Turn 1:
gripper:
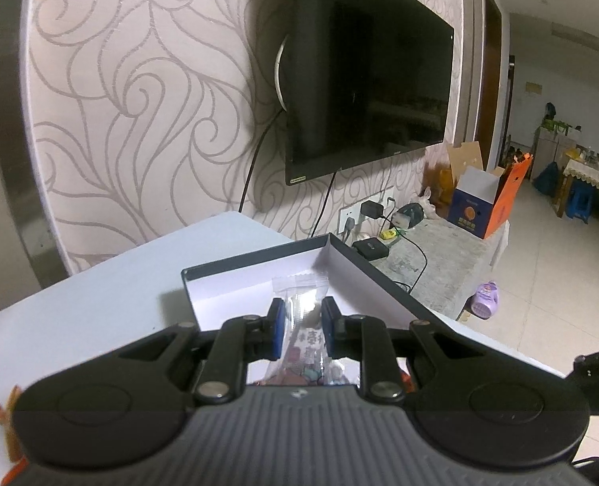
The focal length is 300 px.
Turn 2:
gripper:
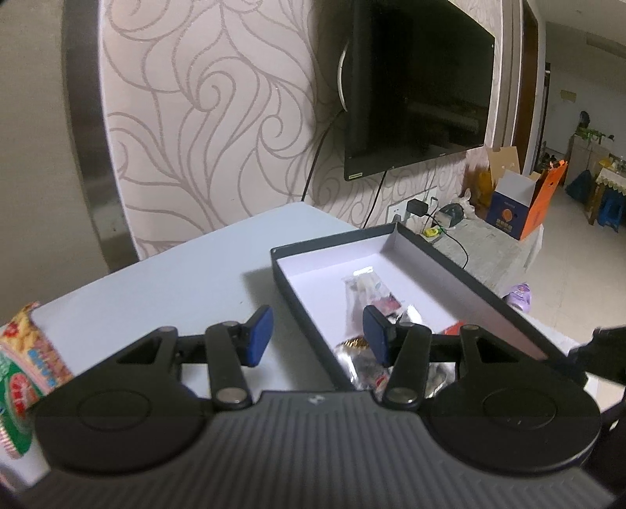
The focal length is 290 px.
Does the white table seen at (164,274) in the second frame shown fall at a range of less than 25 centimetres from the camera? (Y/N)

N

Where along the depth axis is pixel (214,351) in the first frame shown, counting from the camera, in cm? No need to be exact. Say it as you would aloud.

eight centimetres

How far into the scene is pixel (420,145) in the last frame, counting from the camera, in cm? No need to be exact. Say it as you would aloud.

seventy-eight centimetres

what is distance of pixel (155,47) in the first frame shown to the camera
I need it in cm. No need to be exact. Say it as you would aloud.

thirty-seven centimetres

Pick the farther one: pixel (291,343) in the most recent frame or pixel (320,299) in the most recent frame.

pixel (320,299) in the most recent frame

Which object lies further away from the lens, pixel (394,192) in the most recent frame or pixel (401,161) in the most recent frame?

pixel (394,192) in the most recent frame

